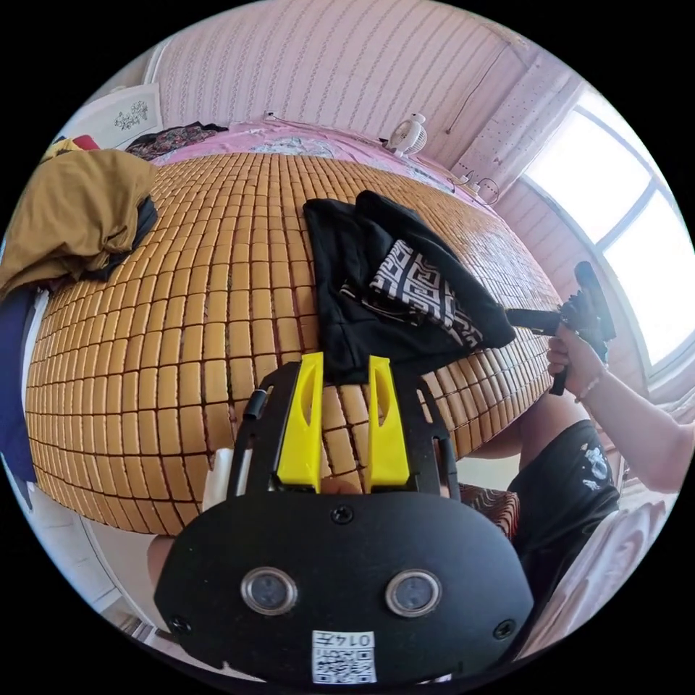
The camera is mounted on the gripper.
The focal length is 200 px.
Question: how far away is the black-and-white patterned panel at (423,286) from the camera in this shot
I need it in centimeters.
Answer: 27.7

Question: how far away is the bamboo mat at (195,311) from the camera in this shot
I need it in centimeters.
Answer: 19.1

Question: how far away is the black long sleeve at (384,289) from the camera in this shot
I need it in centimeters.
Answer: 24.6

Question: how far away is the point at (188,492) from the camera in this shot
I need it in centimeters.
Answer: 12.3

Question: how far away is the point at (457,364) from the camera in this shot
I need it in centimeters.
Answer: 27.2

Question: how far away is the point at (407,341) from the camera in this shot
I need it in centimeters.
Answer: 25.1

